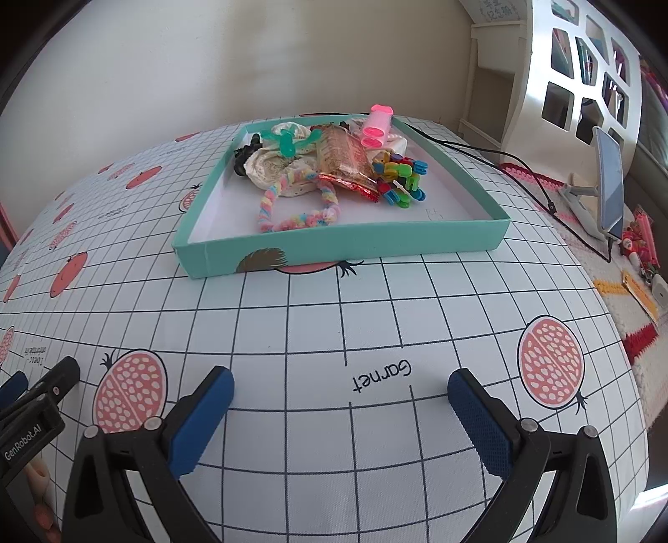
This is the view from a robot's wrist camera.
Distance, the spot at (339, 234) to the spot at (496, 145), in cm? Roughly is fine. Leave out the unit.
43
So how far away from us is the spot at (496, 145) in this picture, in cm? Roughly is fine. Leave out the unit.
35
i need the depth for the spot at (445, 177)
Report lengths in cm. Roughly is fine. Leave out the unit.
22
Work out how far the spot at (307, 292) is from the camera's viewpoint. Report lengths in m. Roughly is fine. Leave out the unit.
0.15
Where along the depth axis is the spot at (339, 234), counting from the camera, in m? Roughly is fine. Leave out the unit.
0.14
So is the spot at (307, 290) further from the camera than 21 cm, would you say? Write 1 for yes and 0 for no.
0
